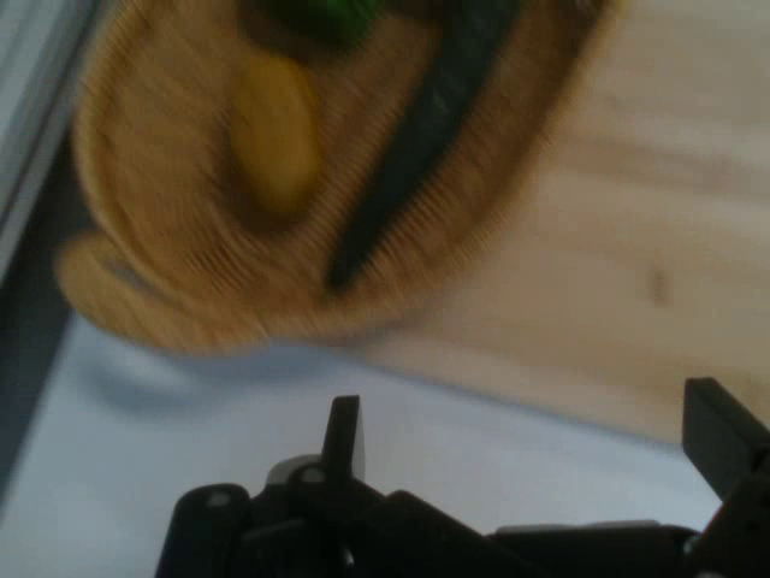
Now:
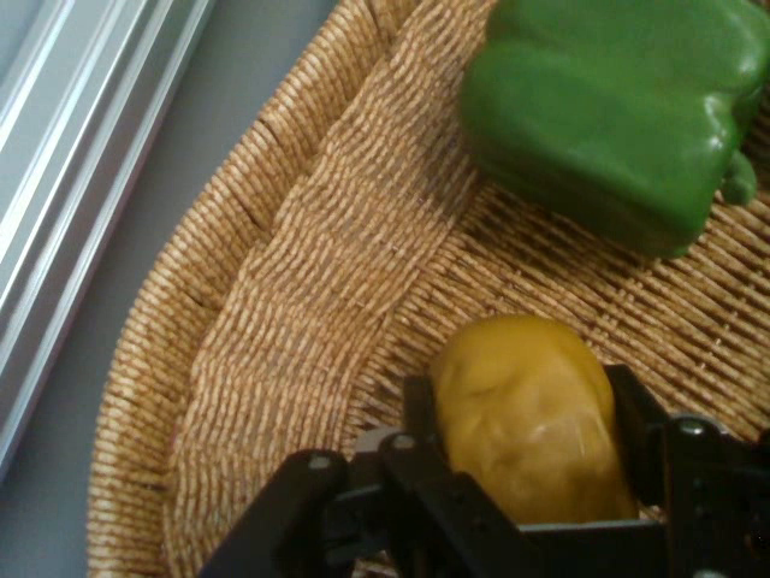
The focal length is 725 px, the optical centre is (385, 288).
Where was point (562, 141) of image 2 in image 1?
out of view
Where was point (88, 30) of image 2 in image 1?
out of view
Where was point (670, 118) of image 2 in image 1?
out of view
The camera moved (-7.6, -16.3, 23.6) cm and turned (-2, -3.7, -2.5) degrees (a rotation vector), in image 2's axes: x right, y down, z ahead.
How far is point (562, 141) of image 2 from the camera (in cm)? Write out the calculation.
Match in image 1: out of view, so can't triangulate
Estimated depth ~ 20.0 cm
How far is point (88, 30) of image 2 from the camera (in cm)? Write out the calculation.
Match in image 1: out of view, so can't triangulate
Estimated depth ~ 31.9 cm
